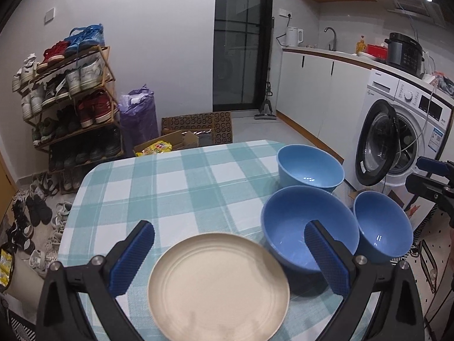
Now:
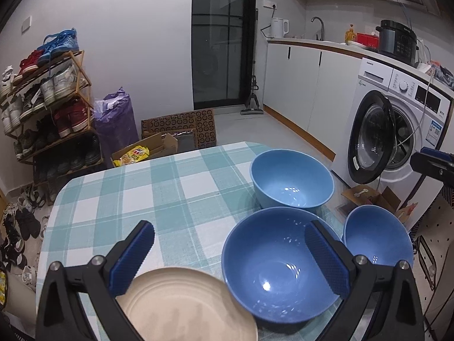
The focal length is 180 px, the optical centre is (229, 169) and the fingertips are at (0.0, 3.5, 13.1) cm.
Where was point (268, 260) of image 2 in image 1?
[292, 233]
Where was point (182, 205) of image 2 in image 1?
[214, 188]
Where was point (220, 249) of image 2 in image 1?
[251, 223]
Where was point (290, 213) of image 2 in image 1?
[312, 192]
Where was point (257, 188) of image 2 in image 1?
[283, 173]
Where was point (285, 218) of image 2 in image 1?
[308, 196]
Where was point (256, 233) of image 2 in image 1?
[284, 207]
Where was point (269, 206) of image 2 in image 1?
[295, 185]
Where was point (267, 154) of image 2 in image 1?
[289, 147]
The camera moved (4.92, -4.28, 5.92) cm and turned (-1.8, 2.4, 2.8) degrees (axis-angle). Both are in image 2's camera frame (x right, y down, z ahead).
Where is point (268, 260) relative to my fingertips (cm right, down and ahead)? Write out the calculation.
Same point in image 1: (292, 233)
Lens distortion: too large to triangulate
Depth: about 25.9 cm
Right of the camera: about 6.3 cm
Down from the camera: about 14.8 cm
From the fingertips = (right, down, depth) - fingertips = (6.3, 14.8, 25.9) - (0.0, 3.5, 13.1) = (6.3, 11.3, 12.8) cm
Would the fingertips close on that exact spot? no
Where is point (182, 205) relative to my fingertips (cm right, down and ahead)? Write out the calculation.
Same point in image 1: (214, 188)
Lens distortion: too large to triangulate
Depth: about 37.0 cm
Right of the camera: about -10.1 cm
Down from the camera: about 7.8 cm
From the fingertips = (right, down, depth) - fingertips = (-10.1, 7.8, 37.0) - (0.0, 3.5, 13.1) = (-10.1, 4.3, 23.9) cm
Would the fingertips close on that exact spot? no
